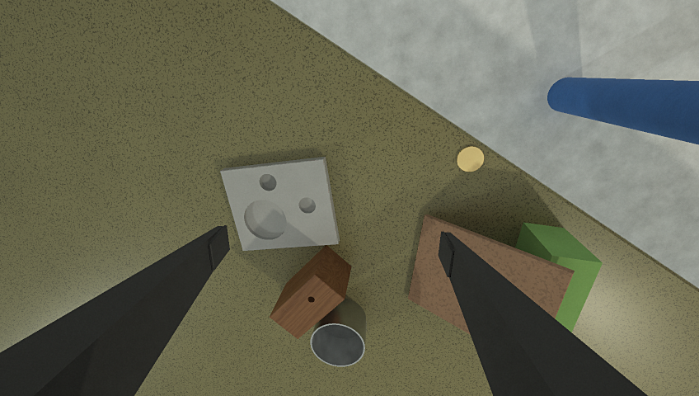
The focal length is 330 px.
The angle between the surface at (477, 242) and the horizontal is 34°.
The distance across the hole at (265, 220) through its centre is 0.040 metres.
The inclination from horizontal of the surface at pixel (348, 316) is 88°.
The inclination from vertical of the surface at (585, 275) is 90°.
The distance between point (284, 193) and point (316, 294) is 0.089 metres.
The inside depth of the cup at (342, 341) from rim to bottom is 0.032 metres.
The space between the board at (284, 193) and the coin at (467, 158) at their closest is 0.107 metres.
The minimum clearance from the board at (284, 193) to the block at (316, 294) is 0.004 metres.
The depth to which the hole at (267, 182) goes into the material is 0.006 metres.
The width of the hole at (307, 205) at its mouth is 0.015 metres.
